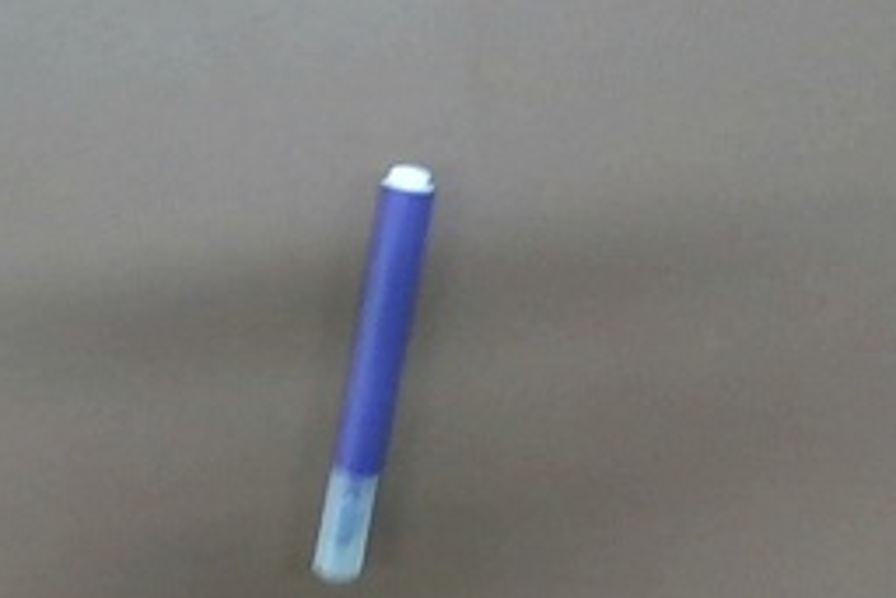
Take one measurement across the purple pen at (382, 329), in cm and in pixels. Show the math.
True span ≈ 13.5 cm
Endpoints: (338, 580), (412, 167)
Span in the image = √((412 - 338)² + (580 - 167)²) = 420 px
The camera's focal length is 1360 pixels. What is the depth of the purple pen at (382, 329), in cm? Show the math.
Distance from the camera = focal length · true span / span in the image = 1360 · 13.5 / 420 = 43.7 cm
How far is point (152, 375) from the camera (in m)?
0.429
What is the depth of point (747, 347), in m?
0.429
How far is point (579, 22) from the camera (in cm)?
39.8
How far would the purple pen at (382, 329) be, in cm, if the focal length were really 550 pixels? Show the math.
Distance from the camera = focal length · true span / span in the image = 550 · 13.5 / 420 = 17.7 cm
